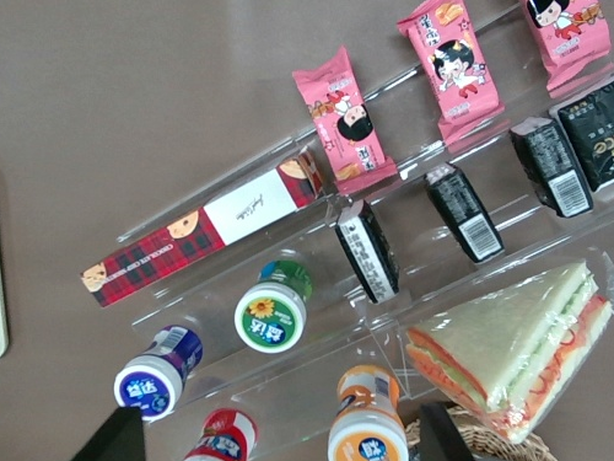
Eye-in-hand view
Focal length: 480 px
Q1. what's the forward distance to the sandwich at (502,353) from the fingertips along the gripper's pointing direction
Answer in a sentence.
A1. Moving straight along its axis, the tool tip reaches the level of the sandwich at (502,353) after 5.2 in.

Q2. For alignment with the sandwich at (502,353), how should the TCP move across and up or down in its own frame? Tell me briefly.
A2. Go 4.9 in to the right and 1.2 in down.

